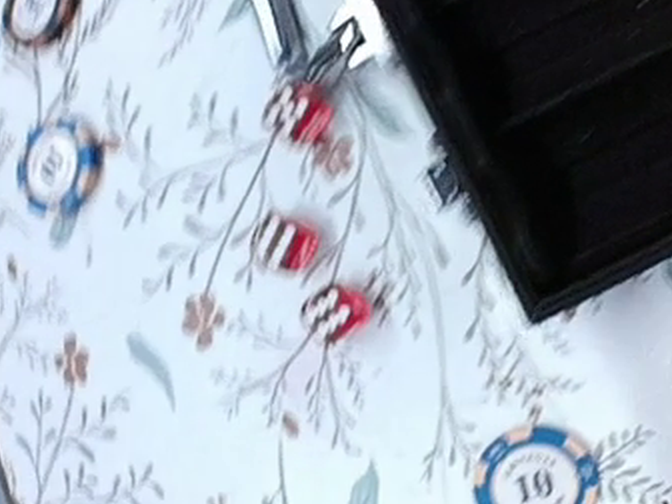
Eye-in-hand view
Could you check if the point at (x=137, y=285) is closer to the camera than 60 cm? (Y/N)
Y.
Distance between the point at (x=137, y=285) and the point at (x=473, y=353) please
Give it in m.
About 0.125 m.
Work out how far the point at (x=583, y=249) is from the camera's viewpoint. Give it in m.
About 0.181 m.
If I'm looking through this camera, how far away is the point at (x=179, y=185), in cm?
About 24.5 cm.
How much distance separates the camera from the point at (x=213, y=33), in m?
About 0.244 m.
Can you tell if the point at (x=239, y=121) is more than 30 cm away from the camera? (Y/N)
N.
